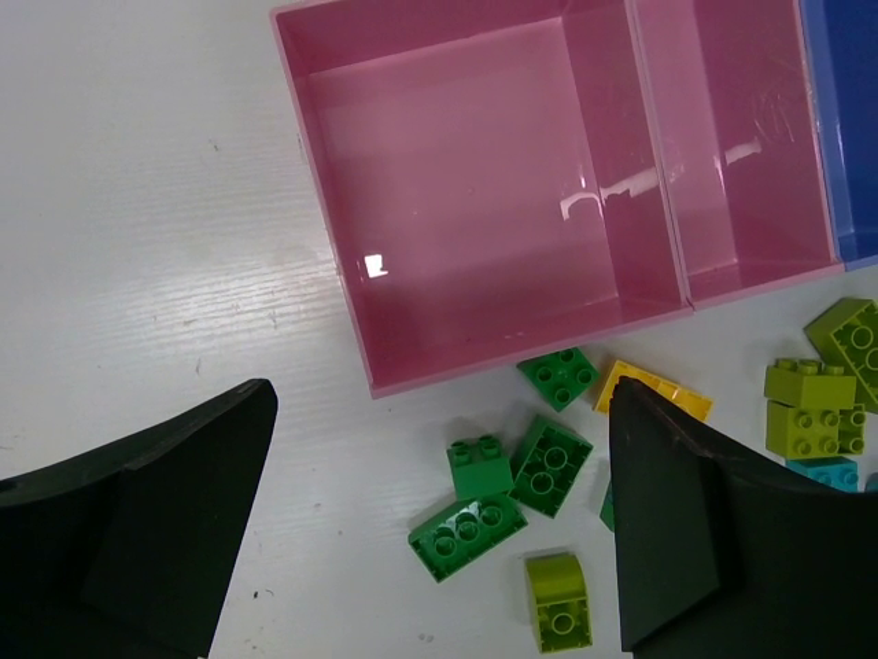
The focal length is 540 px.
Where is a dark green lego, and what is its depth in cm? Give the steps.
Position in the image: (563, 376)
Edge pixels: (538, 389), (581, 353)
Size in pixels = √((581 - 538)² + (389 - 353)²) = 56 px
True size ≈ 3.1 cm
Distance = focal length · true size / size in pixels = 540 · 3.1 / 56 = 29.9 cm
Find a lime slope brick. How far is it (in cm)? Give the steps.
Position in the image: (559, 593)
Edge pixels: (531, 607), (588, 599)
Size in pixels = √((588 - 531)² + (607 - 599)²) = 58 px
True size ≈ 3.4 cm
Distance = focal length · true size / size in pixels = 540 · 3.4 / 58 = 31.7 cm
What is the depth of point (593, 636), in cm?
33.6
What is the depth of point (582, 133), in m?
0.299
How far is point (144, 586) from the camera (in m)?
0.095
